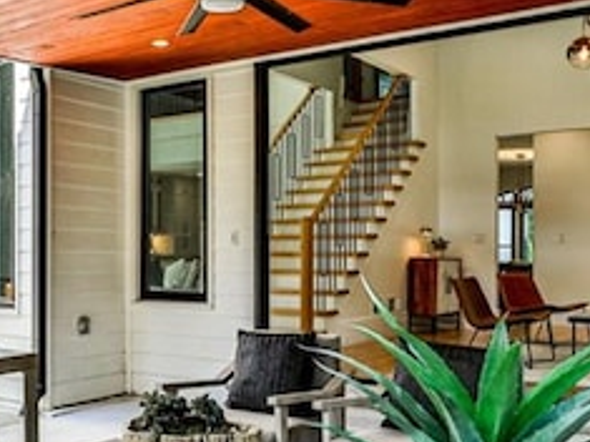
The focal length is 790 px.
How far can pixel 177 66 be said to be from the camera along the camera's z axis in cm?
670

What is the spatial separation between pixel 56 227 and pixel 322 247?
3.04 meters

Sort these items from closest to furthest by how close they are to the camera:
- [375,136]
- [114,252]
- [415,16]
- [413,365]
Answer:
[413,365] → [415,16] → [114,252] → [375,136]

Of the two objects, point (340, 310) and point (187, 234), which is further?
point (340, 310)

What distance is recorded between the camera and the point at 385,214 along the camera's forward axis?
31.2ft

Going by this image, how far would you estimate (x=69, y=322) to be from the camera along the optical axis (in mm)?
6393

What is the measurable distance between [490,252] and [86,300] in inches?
243

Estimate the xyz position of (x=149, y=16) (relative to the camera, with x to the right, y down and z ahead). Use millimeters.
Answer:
(-953, -1310, 5089)

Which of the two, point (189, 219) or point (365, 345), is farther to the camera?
point (365, 345)

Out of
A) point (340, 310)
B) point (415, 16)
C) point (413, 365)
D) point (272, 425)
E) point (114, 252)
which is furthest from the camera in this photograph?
point (340, 310)

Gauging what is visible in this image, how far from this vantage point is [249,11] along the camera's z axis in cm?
514

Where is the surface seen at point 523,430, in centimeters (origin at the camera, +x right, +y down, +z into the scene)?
(35, 33, 132)

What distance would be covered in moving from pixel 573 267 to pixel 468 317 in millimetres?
4734

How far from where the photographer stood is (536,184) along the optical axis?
13028mm

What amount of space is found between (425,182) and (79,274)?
220 inches

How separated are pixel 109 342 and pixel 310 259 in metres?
1.95

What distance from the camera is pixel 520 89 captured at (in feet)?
35.5

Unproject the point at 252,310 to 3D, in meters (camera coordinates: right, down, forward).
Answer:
(-0.37, 0.74, 6.50)

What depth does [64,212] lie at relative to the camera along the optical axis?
21.0ft

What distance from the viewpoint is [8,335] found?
6.41m

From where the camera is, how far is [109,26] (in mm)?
5258

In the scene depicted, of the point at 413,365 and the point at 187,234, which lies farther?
the point at 187,234

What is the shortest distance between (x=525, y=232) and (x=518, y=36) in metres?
6.64
